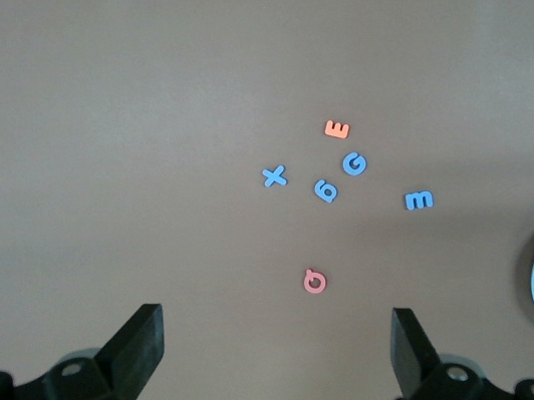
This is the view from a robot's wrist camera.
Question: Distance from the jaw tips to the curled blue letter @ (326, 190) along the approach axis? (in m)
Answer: Approximately 0.415 m

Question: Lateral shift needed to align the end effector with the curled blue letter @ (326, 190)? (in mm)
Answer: 46 mm right

